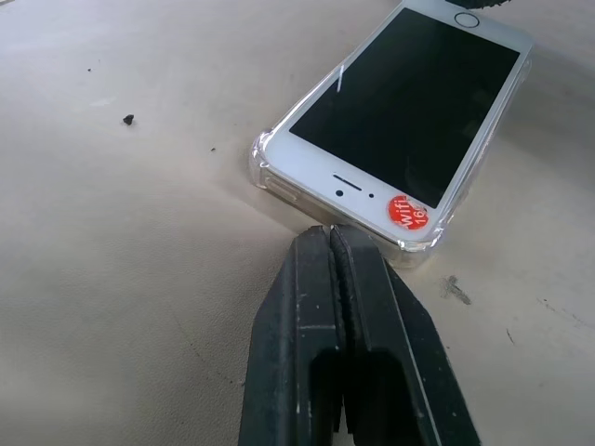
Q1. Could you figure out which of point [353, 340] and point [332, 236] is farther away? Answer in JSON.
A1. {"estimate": "point [332, 236]"}

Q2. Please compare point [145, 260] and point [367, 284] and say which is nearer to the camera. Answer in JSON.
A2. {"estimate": "point [367, 284]"}

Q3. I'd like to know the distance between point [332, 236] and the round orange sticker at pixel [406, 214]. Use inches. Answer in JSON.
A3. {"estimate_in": 0.9}

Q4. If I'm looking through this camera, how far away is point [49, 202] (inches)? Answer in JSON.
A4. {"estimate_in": 4.3}

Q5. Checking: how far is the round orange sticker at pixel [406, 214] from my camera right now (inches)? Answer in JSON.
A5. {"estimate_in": 4.0}

